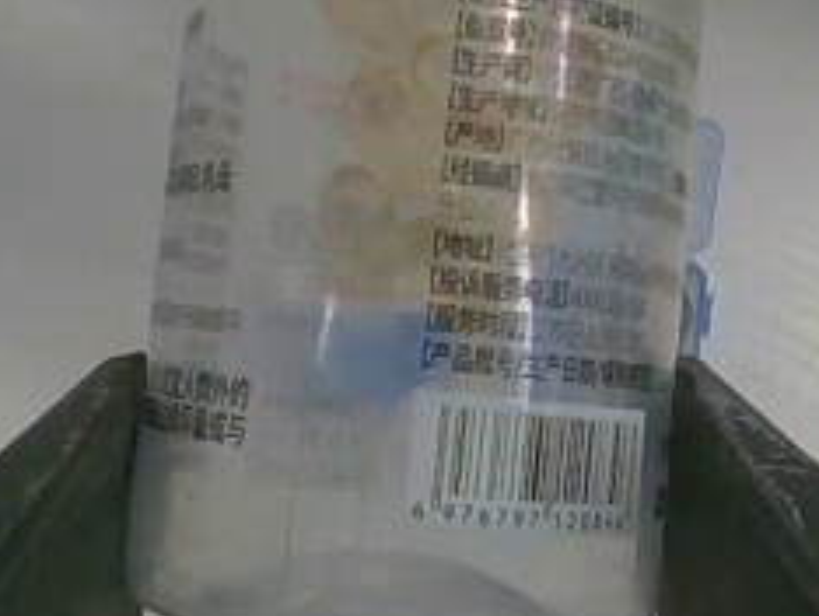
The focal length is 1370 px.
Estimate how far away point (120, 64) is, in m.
0.355
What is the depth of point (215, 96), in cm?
12.3
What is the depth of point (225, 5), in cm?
12.5
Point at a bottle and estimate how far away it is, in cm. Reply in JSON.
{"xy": [428, 152], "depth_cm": 11.4}
